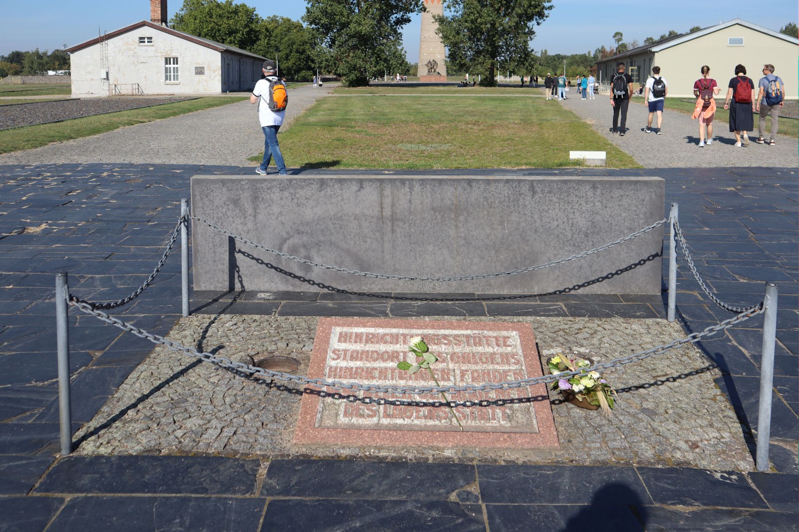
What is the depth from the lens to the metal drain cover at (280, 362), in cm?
535.5
